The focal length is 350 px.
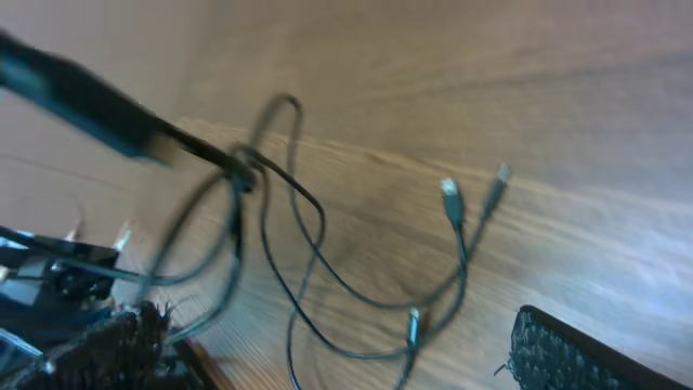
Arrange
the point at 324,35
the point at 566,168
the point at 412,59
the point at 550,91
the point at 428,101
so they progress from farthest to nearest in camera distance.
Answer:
1. the point at 324,35
2. the point at 412,59
3. the point at 428,101
4. the point at 550,91
5. the point at 566,168

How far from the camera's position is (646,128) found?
252 millimetres

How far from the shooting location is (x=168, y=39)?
0.86 m

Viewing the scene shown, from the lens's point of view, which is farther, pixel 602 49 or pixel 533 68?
pixel 533 68

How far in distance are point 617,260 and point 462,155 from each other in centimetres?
15.0

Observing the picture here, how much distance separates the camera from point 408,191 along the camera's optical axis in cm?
37.0

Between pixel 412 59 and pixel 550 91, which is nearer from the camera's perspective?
pixel 550 91

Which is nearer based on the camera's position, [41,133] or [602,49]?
[602,49]

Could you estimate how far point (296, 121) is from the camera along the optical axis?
54.5cm

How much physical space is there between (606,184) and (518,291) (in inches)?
4.06

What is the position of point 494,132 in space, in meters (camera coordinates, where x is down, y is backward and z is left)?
(-0.057, -0.328, -0.141)

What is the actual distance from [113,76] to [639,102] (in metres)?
0.95

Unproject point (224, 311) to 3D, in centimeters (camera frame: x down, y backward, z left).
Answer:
(17.4, -51.6, 17.5)

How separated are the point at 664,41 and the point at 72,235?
1051 mm

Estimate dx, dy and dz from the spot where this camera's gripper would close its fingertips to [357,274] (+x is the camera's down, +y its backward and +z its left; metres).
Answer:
(0.053, -0.285, -0.016)

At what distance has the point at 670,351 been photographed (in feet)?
0.69

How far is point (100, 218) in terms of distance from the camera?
841 millimetres

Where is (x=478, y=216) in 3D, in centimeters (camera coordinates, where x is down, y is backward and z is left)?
(2.0, -31.3, -12.0)

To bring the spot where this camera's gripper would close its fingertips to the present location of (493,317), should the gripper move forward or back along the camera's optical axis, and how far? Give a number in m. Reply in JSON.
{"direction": "forward", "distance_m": 0.185}

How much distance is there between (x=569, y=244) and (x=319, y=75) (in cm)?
41.2

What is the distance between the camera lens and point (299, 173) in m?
0.50

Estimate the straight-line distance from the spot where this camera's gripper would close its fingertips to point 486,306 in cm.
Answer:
23.2

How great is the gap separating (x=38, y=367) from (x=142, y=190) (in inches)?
37.69

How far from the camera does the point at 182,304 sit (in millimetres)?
601

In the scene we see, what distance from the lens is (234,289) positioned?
511mm

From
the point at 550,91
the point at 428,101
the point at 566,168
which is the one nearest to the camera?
the point at 566,168

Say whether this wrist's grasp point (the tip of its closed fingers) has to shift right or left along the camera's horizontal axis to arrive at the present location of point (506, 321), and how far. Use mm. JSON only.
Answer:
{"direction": "right", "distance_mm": 127}
